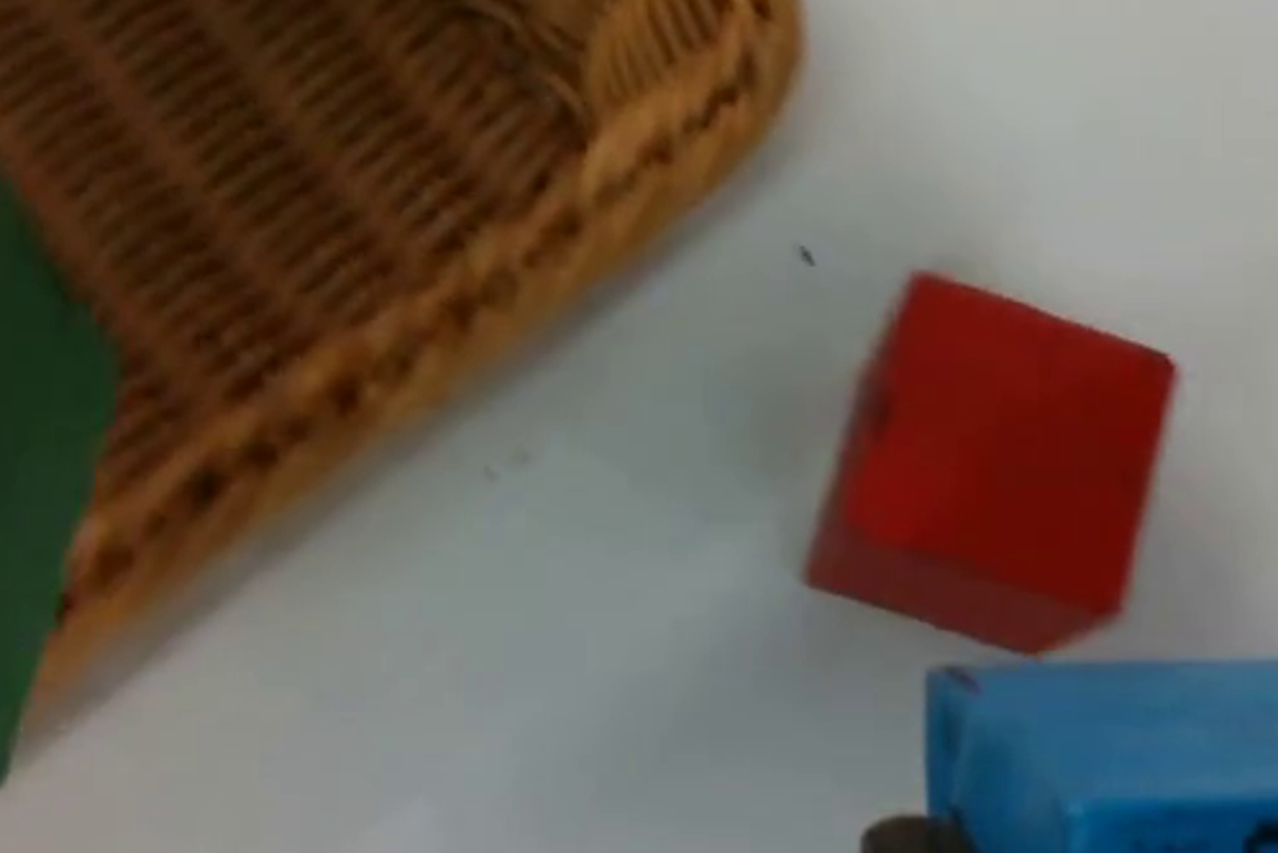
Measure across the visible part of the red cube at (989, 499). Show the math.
Actual span ≈ 6.3 cm
Opposite edges: (948, 627), (1050, 315)
Span in the image = √((1050 - 948)² + (627 - 315)²) = 328 px
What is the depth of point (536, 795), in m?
0.297
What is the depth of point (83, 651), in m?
0.238
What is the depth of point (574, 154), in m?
0.320
